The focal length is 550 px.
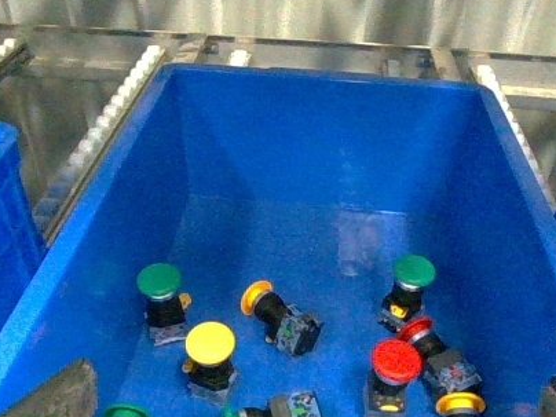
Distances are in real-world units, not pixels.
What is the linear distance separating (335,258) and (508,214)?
8.41 inches

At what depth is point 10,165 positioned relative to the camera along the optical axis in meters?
0.447

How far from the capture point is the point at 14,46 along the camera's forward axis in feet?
3.305

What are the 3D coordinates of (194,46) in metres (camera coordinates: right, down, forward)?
(-0.150, -0.288, 1.010)

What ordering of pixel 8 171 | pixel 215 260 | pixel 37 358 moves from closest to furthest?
pixel 37 358, pixel 8 171, pixel 215 260

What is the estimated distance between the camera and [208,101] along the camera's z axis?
648 mm

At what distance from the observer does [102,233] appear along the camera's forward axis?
421mm

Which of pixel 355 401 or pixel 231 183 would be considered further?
pixel 231 183

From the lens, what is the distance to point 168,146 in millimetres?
609

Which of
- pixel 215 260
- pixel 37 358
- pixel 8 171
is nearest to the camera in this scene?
pixel 37 358

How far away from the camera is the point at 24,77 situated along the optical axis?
102.0cm

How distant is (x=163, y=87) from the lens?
586mm

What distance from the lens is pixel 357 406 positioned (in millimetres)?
463

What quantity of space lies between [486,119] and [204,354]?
1.187 ft

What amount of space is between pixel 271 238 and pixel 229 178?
9.8cm

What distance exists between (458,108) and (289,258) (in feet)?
0.820

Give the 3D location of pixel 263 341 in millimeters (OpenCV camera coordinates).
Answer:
(-14, 129, 523)

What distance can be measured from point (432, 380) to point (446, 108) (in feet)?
0.999

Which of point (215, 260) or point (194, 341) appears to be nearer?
point (194, 341)

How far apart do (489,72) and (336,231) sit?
0.495m

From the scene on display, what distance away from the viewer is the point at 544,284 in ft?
1.250

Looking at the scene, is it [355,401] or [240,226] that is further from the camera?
[240,226]

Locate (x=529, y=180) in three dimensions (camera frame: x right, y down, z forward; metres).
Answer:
(0.209, -0.022, 0.465)
